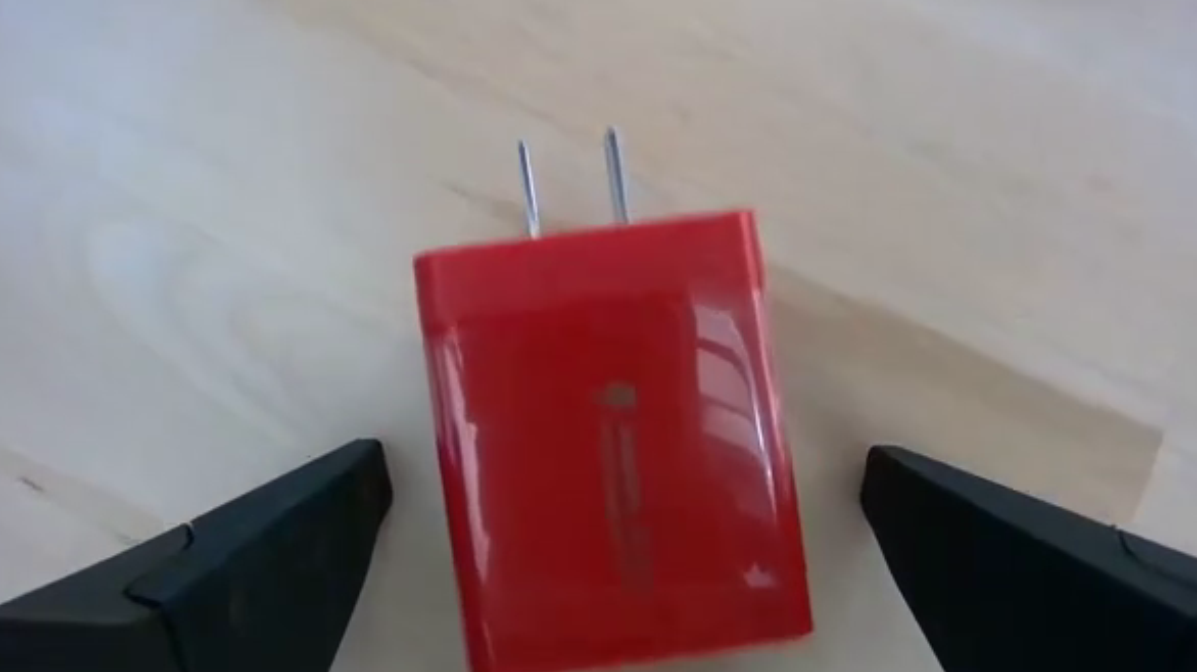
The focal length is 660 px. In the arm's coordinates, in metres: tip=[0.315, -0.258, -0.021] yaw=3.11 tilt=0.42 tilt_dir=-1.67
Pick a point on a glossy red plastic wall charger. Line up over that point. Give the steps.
Glossy red plastic wall charger: pixel (607, 444)
Where the gripper would land: (621, 471)
Error right in the image ~ -0.005 m
Error up in the image ~ 0.006 m
Image right, in the arm's axes = (cos(yaw), sin(yaw)) = (cos(3.11), sin(3.11)) = (-1.000, 0.032)
Image up, in the arm's axes = (-sin(yaw), cos(yaw)) = (-0.032, -1.000)
Move = error right * image right + error up * image up = -0.005 * (-1.000, 0.032) + 0.006 * (-0.032, -1.000) = (0.005, -0.006) m
Goal = tip + move = (0.315, -0.258) + (0.005, -0.006) = (0.320, -0.264) m
Length of the move = sqrt(0.005**2 + (-0.006)**2) = 0.008 m
Lined up to begin with (within 0.02 m)? 0.008 < 0.02, so yes
